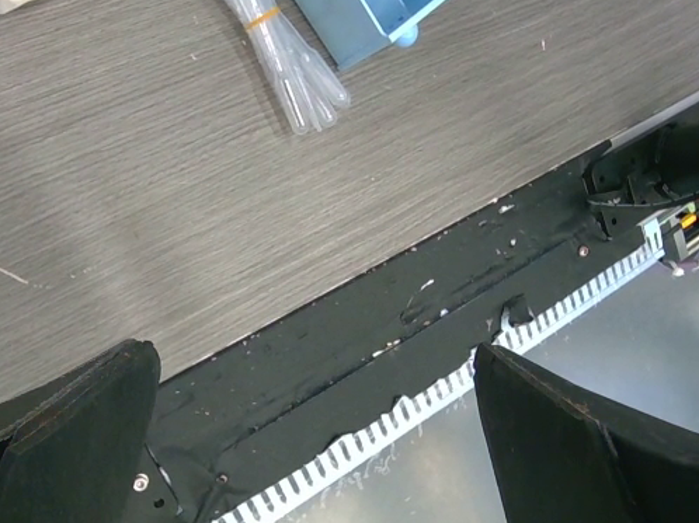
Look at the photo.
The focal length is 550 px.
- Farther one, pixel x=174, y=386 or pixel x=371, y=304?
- Pixel x=371, y=304.
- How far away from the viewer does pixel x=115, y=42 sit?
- Approx. 32 cm.
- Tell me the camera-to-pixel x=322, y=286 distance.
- Approx. 39 cm.
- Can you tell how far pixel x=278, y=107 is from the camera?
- Approx. 37 cm.
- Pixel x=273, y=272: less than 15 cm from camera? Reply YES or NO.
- NO.
